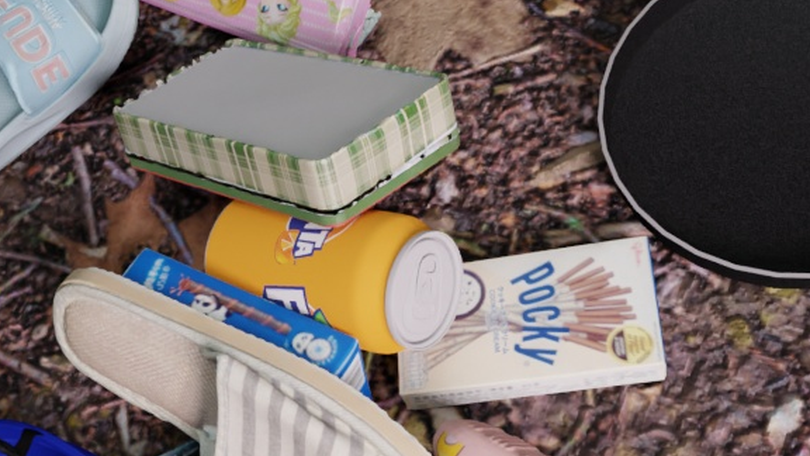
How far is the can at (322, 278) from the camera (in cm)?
75.4
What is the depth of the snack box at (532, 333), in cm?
75.1
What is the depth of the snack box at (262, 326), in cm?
76.2
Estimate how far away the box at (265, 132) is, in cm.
78.5
